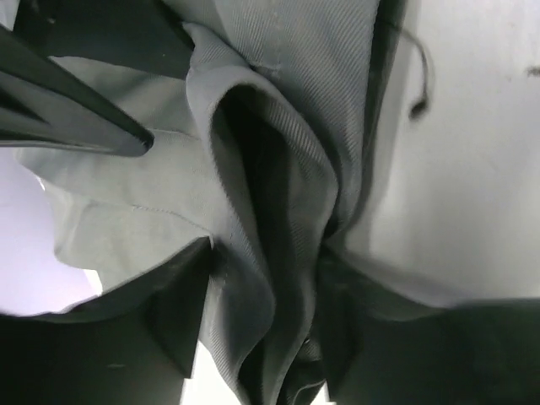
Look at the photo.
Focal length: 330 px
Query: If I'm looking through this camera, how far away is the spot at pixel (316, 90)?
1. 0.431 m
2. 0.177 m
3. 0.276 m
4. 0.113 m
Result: 4. 0.113 m
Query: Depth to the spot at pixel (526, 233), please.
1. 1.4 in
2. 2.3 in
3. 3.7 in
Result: 3. 3.7 in
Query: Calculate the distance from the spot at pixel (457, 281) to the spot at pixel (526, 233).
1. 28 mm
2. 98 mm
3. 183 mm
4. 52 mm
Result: 1. 28 mm
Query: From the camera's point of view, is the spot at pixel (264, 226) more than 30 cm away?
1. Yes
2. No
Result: 2. No
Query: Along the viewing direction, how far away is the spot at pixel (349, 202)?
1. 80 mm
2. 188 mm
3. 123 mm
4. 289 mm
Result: 3. 123 mm
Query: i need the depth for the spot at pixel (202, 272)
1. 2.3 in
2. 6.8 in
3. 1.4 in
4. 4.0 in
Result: 4. 4.0 in
